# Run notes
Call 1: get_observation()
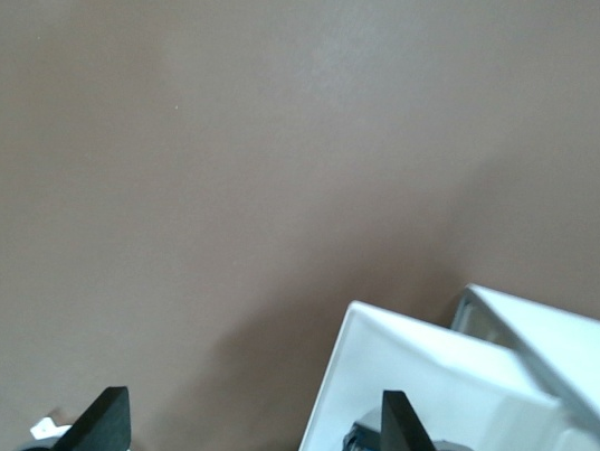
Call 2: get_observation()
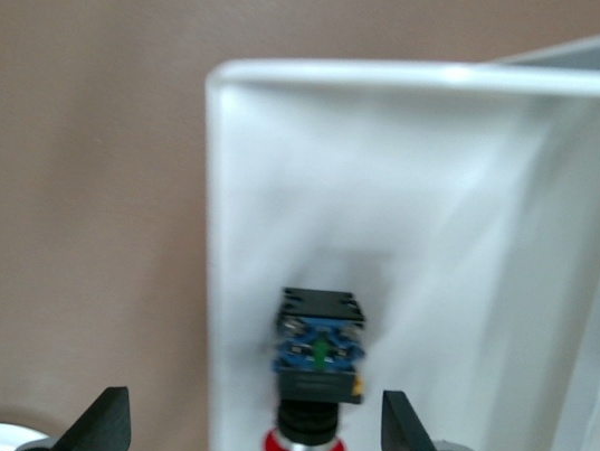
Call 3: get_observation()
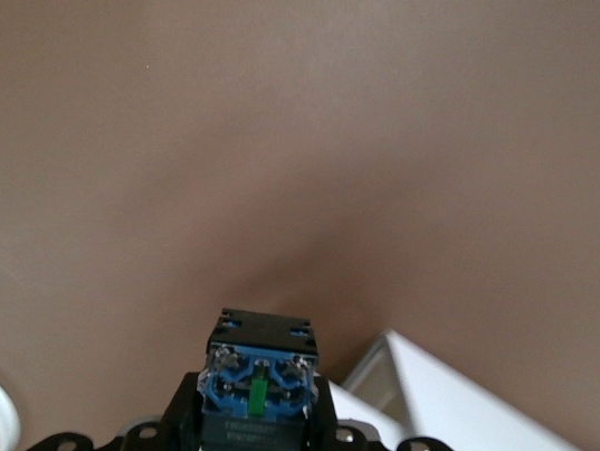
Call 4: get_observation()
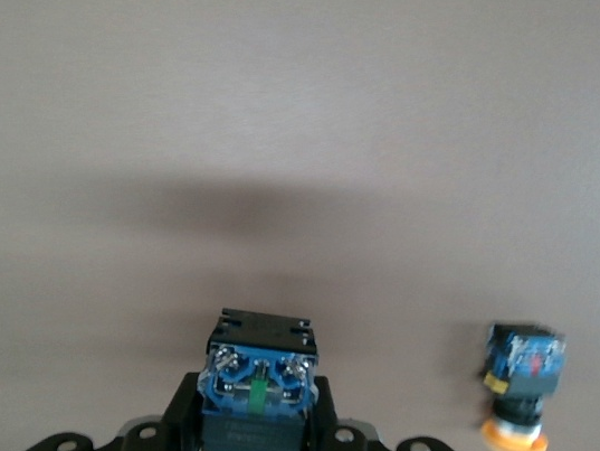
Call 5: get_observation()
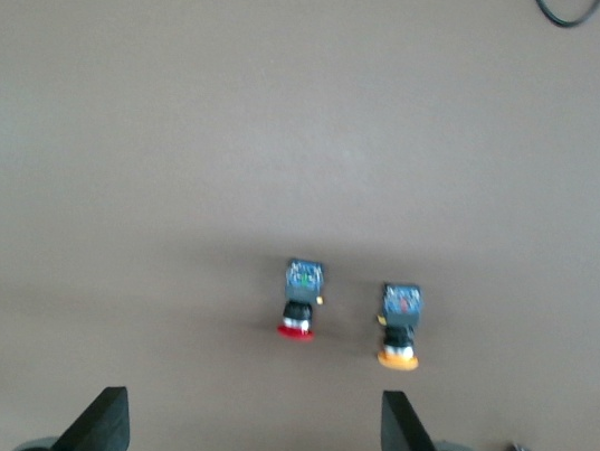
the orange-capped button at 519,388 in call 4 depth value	11 inches
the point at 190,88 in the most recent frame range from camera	17 inches
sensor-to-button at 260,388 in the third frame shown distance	5 inches
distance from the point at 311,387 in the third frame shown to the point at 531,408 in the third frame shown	17 inches
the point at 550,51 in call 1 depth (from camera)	15 inches
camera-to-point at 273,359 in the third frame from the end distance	5 inches
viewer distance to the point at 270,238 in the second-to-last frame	11 inches
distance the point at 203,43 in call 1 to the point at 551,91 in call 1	13 inches
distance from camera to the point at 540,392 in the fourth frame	11 inches
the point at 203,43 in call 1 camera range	16 inches
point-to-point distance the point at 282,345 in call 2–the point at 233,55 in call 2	8 inches
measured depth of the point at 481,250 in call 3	16 inches
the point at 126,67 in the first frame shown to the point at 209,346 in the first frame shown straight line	12 inches
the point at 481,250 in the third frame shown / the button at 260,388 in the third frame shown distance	13 inches
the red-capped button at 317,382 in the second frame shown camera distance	7 inches
